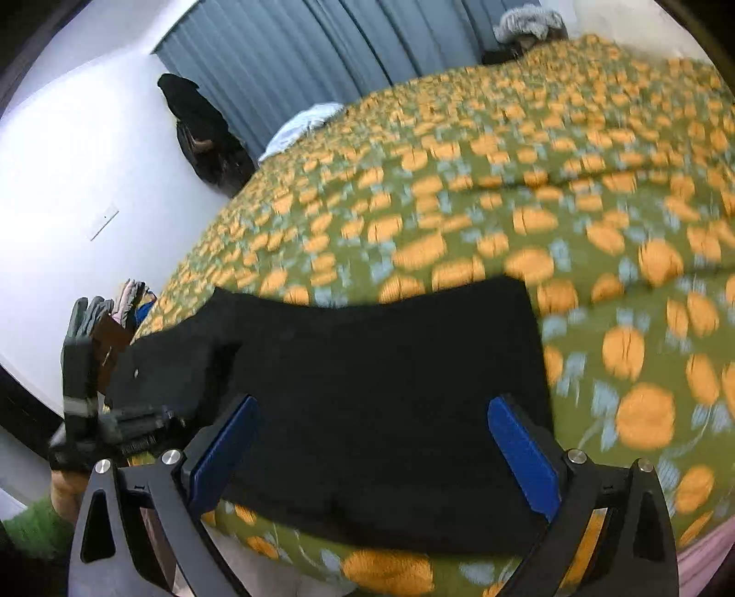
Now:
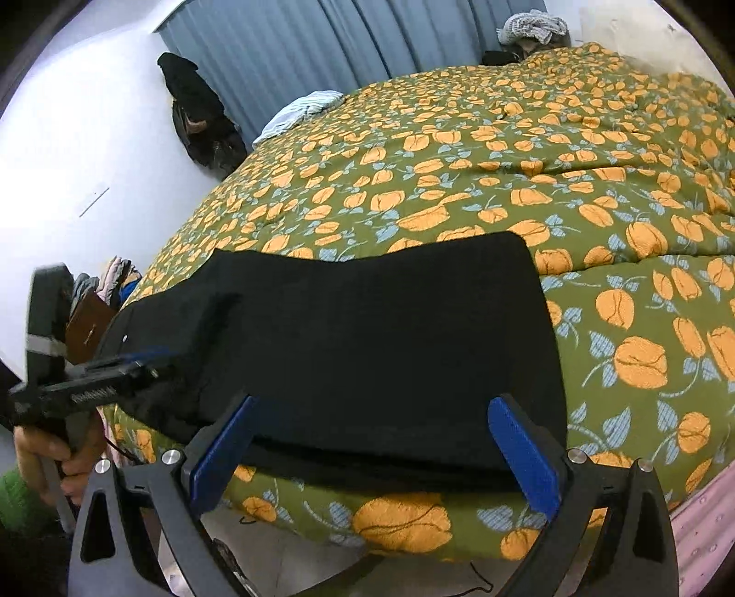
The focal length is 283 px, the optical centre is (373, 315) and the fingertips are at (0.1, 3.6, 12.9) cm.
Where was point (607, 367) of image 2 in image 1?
[608, 427]
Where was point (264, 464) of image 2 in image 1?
[263, 511]
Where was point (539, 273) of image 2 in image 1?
[541, 318]
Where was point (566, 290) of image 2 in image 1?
[569, 335]
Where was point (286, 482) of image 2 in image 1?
[283, 528]
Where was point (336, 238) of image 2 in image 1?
[332, 277]
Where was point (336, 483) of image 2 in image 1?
[327, 533]
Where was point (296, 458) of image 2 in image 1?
[291, 509]
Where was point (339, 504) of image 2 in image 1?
[330, 552]
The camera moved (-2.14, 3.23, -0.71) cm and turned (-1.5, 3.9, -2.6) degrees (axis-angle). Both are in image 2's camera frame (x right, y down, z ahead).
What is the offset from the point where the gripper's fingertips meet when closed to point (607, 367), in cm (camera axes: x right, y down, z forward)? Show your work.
Same point in image 1: (608, 427)
Lens distortion: too large to triangulate
Estimated depth ≈ 12.3 cm
Right of the camera ≈ 13.9 cm
Down from the camera ≈ 3.1 cm
Offset = (right, down, depth) − fingertips = (13.9, 3.1, 12.3) − (0.1, 3.6, 12.9) = (13.8, -0.5, -0.6) cm
Would closing now pinch that exact spot? no
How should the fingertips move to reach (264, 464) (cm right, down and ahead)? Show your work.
Same point in image 1: (263, 511)
Lens distortion: too large to triangulate
Estimated depth ≈ 15.8 cm
Right of the camera ≈ -7.2 cm
Down from the camera ≈ 9.8 cm
Offset = (right, down, depth) − fingertips = (-7.2, 9.8, 15.8) − (0.1, 3.6, 12.9) = (-7.3, 6.2, 2.9) cm
Would closing now pinch that exact spot? no
